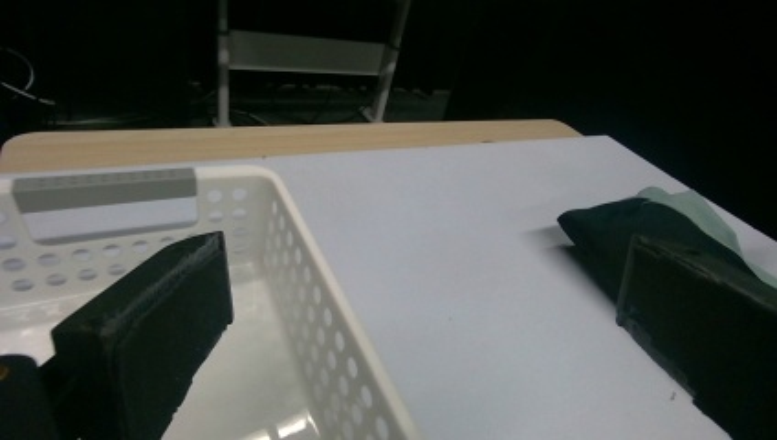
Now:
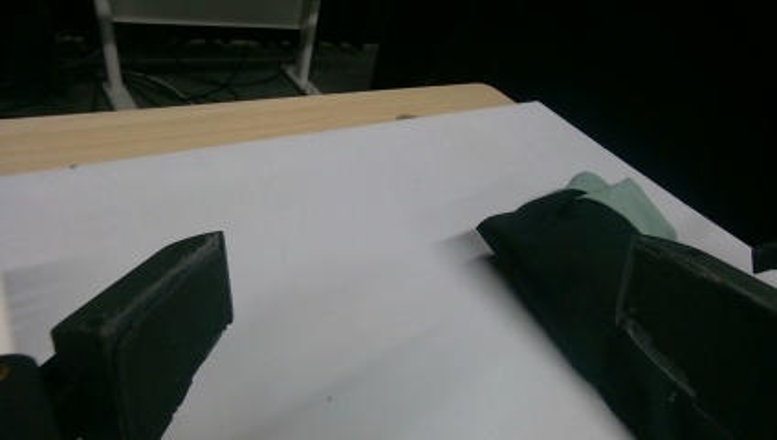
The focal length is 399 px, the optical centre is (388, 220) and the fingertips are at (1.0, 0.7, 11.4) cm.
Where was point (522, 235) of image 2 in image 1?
[598, 226]
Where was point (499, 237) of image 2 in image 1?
[577, 225]
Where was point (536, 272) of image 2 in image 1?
[608, 253]
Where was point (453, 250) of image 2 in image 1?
[535, 239]
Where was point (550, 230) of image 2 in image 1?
[621, 222]
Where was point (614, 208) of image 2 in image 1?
[678, 209]
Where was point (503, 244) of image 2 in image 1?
[580, 231]
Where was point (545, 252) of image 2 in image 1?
[616, 237]
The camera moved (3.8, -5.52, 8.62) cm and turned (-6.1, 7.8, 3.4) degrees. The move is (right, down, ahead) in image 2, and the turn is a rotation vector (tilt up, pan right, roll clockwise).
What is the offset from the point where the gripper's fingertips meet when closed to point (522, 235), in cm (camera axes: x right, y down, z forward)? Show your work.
In image 1: (598, 226)
Lens distortion: small
With the camera's turn undone = (598, 226) rotated by (6.1, -7.8, -3.4) degrees = (533, 174)
Parallax in y = 174 - 235 = -61 px
Pixels from centre = 174 - 220 = -46 px
Depth = (focal length * move down - pixels from centre * move ahead) / parallax = (399 * (-5.52) - (-46) * 8.62) / (-61) = (-2202.48 - (-396.52)) / (-61) = -1805.96 / (-61) = 29.6 cm
Right of the camera = (x - centre x) * depth / focal length = (522 - 388) * 29.6 / 399 = 9.9 cm
Down from the camera = (y - centre y) * depth / focal length = (235 - 220) * 29.6 / 399 = 1.1 cm
Offset = (right, down, depth) - fingertips = (9.9, 1.1, 29.6) - (1.0, 0.7, 11.4) = (8.9, 0.4, 18.2) cm
Would closing now pinch that exact spot? no
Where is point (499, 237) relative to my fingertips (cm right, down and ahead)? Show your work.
In image 1: (577, 225)
Lens distortion: small
With the camera's turn undone = (577, 225) rotated by (6.1, -7.8, -3.4) degrees = (514, 174)
Parallax in y = 174 - 237 = -63 px
Pixels from centre = 174 - 220 = -46 px
Depth = (focal length * move down - pixels from centre * move ahead) / parallax = (399 * (-5.52) - (-46) * 8.62) / (-63) = (-2202.48 - (-396.52)) / (-63) = -1805.96 / (-63) = 28.7 cm
Right of the camera = (x - centre x) * depth / focal length = (499 - 388) * 28.7 / 399 = 8.0 cm
Down from the camera = (y - centre y) * depth / focal length = (237 - 220) * 28.7 / 399 = 1.2 cm
Offset = (right, down, depth) - fingertips = (8.0, 1.2, 28.7) - (1.0, 0.7, 11.4) = (7.0, 0.5, 17.3) cm
Would closing now pinch that exact spot? no
